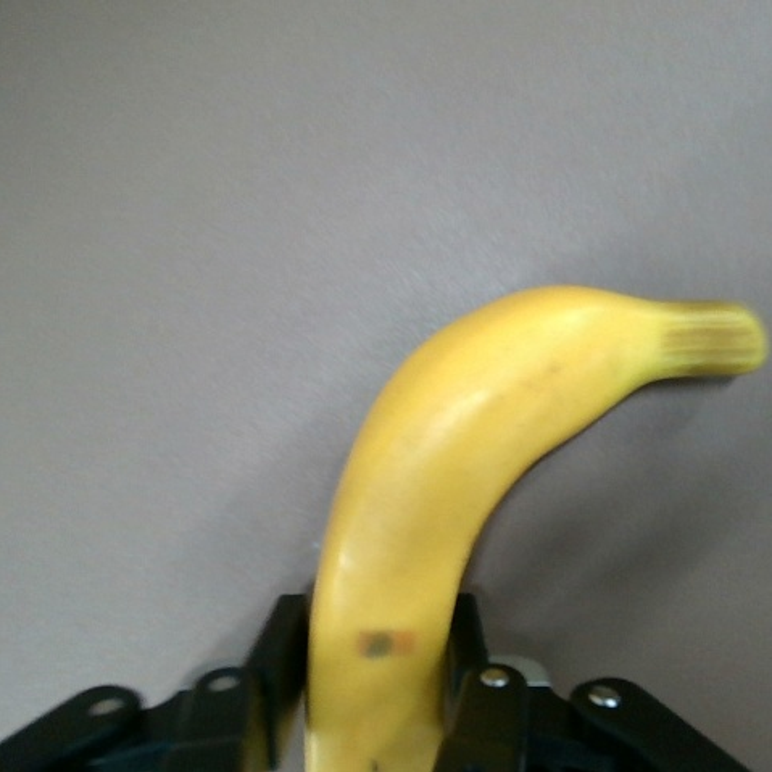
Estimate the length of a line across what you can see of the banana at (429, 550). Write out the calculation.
Actual span ≈ 11.7 cm
Endpoints: (308, 700), (634, 299)
Span in the image = √((634 − 308)² + (700 − 299)²) = 517 px
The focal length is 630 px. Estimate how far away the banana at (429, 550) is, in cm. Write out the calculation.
Distance = focal length × actual span / span in the image = 630 × 11.7 / 517 = 14.3 cm
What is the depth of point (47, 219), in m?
0.176
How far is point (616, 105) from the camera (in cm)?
16.5
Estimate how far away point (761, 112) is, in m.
0.162
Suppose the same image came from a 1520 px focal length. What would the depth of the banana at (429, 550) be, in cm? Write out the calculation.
Distance = focal length × actual span / span in the image = 1520 × 11.7 / 517 = 34.4 cm
